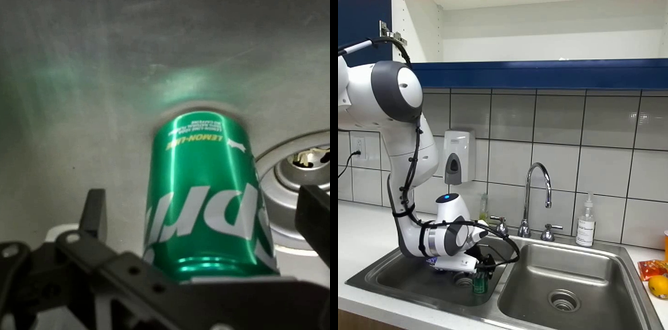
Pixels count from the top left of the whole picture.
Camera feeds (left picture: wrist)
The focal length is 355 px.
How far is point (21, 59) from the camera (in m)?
0.171
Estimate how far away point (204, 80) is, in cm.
18.4
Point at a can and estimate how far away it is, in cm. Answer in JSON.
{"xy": [196, 167], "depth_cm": 16.2}
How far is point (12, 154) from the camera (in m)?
0.173
